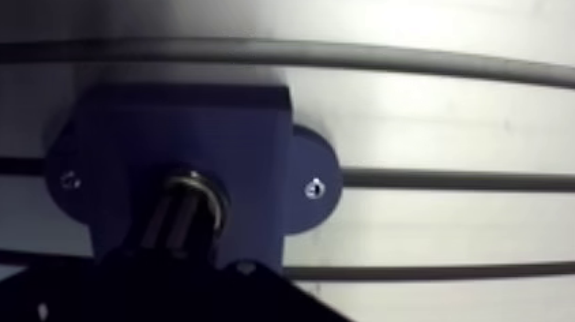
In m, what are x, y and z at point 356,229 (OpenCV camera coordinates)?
(0.030, 0.029, 0.222)

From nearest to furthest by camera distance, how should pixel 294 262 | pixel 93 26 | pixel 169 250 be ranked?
pixel 169 250 → pixel 93 26 → pixel 294 262

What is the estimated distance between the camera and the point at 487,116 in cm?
20.1

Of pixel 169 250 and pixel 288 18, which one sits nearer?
pixel 169 250

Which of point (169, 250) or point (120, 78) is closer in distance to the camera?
point (169, 250)

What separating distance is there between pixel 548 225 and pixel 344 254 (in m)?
0.101

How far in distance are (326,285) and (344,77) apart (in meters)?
0.099

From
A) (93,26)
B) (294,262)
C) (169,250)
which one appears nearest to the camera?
(169,250)

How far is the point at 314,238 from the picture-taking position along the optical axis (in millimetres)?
223

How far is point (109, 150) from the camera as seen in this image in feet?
0.569

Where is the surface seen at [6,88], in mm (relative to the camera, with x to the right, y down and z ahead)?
(-113, -30, 186)

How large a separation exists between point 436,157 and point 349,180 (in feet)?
0.123

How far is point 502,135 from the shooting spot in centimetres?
20.5

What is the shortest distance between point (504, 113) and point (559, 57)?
3.3cm

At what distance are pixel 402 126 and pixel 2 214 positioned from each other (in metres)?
0.180

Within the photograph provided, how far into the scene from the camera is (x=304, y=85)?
0.633ft

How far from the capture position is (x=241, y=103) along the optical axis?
17.4 centimetres

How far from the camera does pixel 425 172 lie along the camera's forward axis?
21.7 centimetres

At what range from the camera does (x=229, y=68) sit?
0.618ft

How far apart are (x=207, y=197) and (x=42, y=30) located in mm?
89

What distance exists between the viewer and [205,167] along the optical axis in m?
0.178

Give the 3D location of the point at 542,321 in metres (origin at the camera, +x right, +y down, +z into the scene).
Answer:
(0.143, 0.089, 0.257)
